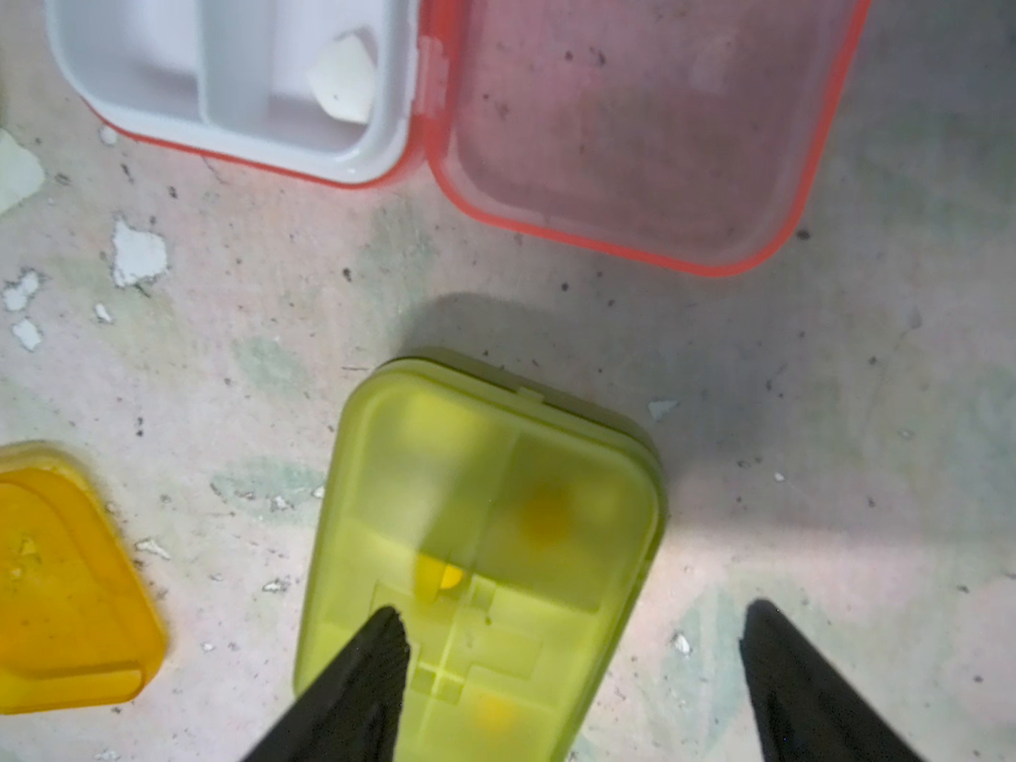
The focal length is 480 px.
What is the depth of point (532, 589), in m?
0.101
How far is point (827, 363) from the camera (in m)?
0.103
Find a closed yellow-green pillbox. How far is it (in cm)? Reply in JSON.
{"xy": [488, 536], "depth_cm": 9.9}
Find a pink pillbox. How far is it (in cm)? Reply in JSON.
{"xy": [226, 31], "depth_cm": 8.4}
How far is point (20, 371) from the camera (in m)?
0.127
